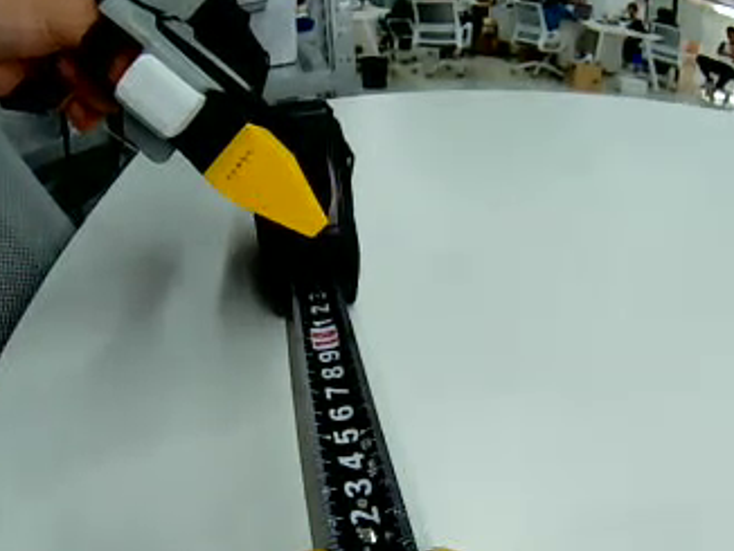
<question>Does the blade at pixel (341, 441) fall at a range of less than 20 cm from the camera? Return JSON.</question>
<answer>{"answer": true}</answer>
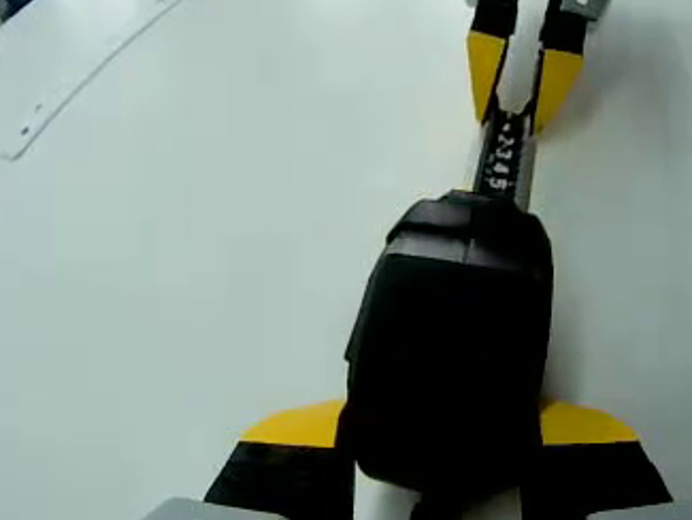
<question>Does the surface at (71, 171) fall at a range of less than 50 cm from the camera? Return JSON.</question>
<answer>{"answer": true}</answer>
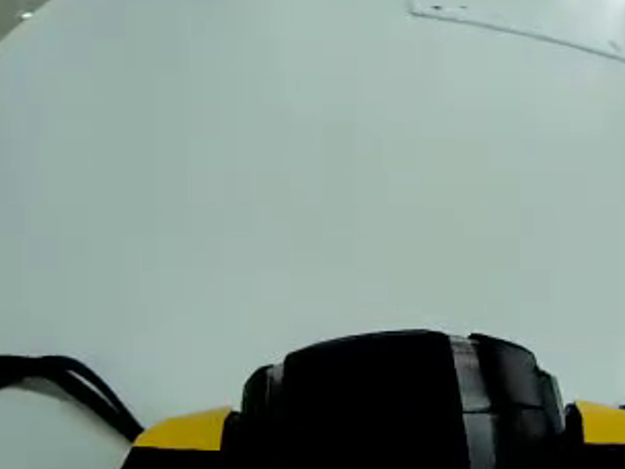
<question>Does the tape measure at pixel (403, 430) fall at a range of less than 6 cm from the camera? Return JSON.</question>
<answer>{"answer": false}</answer>
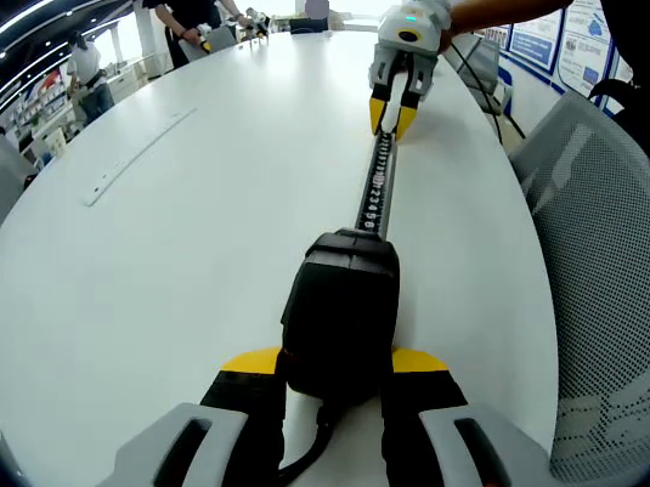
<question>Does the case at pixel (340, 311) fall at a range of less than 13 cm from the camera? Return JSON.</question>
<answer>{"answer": true}</answer>
